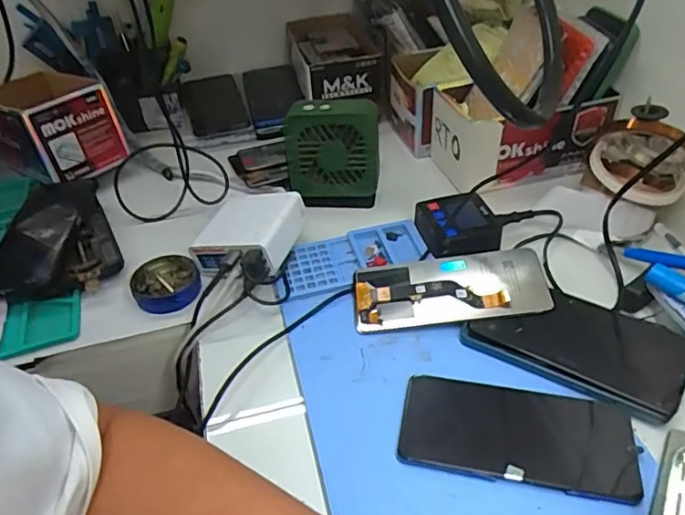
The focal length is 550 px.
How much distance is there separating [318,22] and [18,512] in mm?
735

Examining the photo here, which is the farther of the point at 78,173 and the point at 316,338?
the point at 78,173

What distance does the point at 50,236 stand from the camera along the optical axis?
920 millimetres

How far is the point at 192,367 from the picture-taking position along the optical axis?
1.583 feet

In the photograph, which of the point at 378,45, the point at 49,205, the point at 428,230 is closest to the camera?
the point at 428,230

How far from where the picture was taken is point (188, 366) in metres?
0.483

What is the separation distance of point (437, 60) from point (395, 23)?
0.068m

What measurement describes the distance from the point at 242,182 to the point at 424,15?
30.3cm

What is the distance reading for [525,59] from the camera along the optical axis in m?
0.560

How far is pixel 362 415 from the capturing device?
15.92 inches

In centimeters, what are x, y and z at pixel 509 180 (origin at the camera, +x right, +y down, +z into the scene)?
(18.7, -8.6, 62.0)

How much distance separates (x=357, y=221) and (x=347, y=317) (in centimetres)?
16.9

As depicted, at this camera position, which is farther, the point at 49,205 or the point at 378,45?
the point at 49,205

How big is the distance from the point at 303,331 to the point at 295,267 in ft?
0.248

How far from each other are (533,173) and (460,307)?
238 mm

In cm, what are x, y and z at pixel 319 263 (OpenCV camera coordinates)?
(-2.1, 0.6, 52.5)

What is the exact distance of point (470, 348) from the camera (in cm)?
44.5

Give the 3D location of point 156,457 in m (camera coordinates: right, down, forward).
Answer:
(-0.108, 0.116, 0.323)

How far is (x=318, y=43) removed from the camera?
770 millimetres

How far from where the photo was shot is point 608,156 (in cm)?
52.5

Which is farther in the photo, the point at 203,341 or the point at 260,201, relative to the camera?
the point at 260,201

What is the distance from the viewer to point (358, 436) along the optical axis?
0.391 meters

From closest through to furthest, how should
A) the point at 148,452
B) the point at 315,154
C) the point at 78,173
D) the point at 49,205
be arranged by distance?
1. the point at 148,452
2. the point at 315,154
3. the point at 78,173
4. the point at 49,205
